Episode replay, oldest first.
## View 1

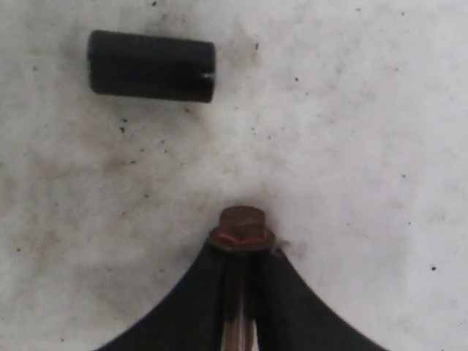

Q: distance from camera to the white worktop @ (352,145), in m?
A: Approx. 0.126 meters
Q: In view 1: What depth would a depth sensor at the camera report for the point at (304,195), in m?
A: Approx. 0.125 meters
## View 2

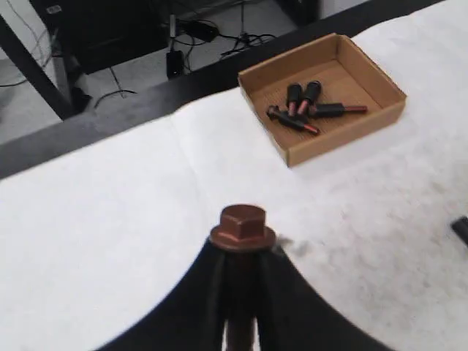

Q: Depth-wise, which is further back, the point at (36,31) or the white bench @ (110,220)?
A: The point at (36,31)
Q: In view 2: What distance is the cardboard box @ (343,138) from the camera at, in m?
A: Approx. 0.434 meters
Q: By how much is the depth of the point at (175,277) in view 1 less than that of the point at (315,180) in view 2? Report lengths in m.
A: 0.309 meters
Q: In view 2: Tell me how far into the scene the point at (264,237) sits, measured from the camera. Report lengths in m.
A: Approx. 0.111 meters
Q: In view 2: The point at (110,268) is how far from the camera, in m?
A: Approx. 0.404 meters
